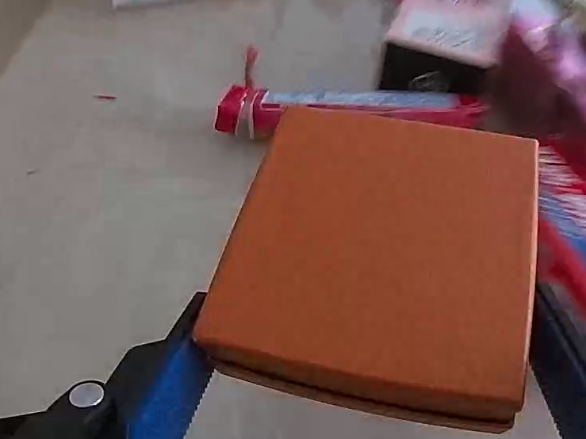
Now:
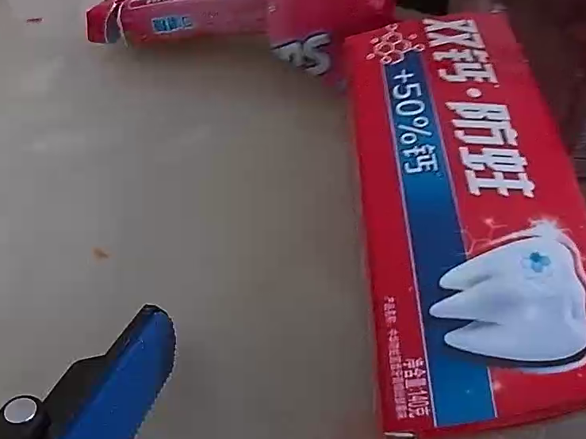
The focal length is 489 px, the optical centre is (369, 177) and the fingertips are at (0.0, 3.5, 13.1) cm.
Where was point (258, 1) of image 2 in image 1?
[384, 121]
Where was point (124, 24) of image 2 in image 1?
[254, 121]
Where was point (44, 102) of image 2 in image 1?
[162, 174]
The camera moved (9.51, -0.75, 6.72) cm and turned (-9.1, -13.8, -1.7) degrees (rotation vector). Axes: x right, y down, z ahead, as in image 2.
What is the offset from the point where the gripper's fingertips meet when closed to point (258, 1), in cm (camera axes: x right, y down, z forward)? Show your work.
In image 1: (384, 121)
Lens distortion: significant, but it mostly cancels in the depth
With the camera's turn undone = (384, 121) rotated by (9.1, 13.8, 1.7) degrees = (511, 38)
Disparity in x = 511 − 258 = 253 px
Pixels from centre = 511 − 369 = 142 px
Depth = (focal length × move right − pixels from centre × move ahead) ÷ disparity = (489 × 9.51 − 142 × 6.72) ÷ 253 = (4650.39 − 954.24) ÷ 253 = 3696.15 ÷ 253 = 14.6 cm
Right of the camera ≈ -3.5 cm
Down from the camera ≈ -5.6 cm
From the fingertips = (right, down, depth) − fingertips = (-3.5, -5.6, 14.6) − (0.0, 3.5, 13.1) = (-3.5, -9.1, 1.5) cm
Between the fingers? no
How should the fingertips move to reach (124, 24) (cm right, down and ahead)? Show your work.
In image 1: (254, 121)
Lens distortion: too large to triangulate
Estimated depth ≈ 16.8 cm
Right of the camera ≈ -9.6 cm
Down from the camera ≈ -6.0 cm
From the fingertips = (right, down, depth) − fingertips = (-9.6, -6.0, 16.8) − (0.0, 3.5, 13.1) = (-9.6, -9.5, 3.7) cm
Between the fingers? no
